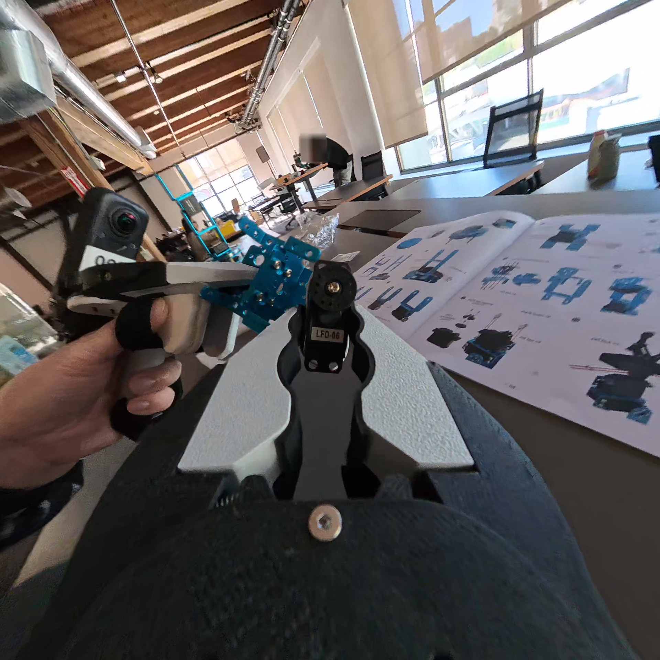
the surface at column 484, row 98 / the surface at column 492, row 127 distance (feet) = 5.1
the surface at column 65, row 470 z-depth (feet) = 0.6
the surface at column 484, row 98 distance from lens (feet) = 10.9
